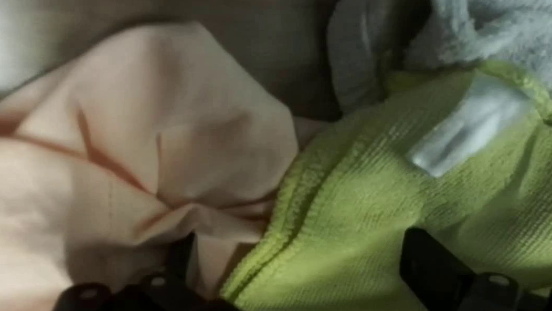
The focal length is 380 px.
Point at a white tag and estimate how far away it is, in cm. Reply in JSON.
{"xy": [495, 105], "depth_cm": 12.6}
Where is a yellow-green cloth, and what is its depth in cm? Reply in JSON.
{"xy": [315, 281], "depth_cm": 14.7}
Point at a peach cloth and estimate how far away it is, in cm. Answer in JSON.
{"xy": [138, 153], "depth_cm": 12.2}
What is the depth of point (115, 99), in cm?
11.6
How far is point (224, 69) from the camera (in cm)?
11.8
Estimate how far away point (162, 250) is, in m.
0.13
